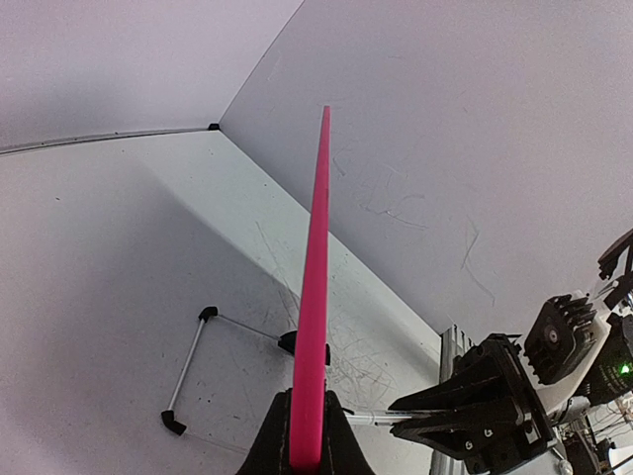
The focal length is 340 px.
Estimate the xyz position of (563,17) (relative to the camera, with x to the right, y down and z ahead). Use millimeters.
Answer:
(520, -436, 451)

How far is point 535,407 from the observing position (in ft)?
0.557

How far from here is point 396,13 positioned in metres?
0.582

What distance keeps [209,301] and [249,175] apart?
363 millimetres

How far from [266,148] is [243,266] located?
37.5cm

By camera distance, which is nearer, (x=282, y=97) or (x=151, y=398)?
(x=151, y=398)

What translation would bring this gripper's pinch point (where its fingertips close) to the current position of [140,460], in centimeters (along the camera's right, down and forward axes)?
(-13.8, 13.7, 11.5)

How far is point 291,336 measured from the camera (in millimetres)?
408

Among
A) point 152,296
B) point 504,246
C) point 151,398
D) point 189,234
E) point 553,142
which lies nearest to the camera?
point 151,398

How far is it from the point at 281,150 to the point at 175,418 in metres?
0.607

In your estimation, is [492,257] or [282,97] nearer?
[492,257]

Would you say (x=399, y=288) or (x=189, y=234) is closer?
(x=189, y=234)

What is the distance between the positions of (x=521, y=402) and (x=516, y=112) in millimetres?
584

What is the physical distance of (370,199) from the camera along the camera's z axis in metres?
0.705

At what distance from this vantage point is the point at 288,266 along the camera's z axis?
543 mm

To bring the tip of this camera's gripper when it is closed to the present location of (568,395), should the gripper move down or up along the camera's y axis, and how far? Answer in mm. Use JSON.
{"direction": "down", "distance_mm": 57}

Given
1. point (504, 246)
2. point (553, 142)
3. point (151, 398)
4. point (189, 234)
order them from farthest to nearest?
point (504, 246) > point (553, 142) > point (189, 234) > point (151, 398)

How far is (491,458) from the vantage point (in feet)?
0.578

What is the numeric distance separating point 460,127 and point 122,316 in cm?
64.8

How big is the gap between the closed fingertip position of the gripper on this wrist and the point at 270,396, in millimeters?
284

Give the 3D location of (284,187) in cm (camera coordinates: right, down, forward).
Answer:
(-5.4, -10.0, 76.7)

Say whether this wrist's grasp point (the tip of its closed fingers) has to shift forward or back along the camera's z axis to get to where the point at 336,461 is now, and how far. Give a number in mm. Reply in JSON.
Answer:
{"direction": "back", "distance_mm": 35}

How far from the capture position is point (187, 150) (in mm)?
607

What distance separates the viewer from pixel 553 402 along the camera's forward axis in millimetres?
165

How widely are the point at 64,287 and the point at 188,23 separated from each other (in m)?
0.449

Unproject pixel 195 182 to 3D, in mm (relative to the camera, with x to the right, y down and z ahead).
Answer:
(-192, -83, 548)

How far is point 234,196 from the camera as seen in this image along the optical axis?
594 mm
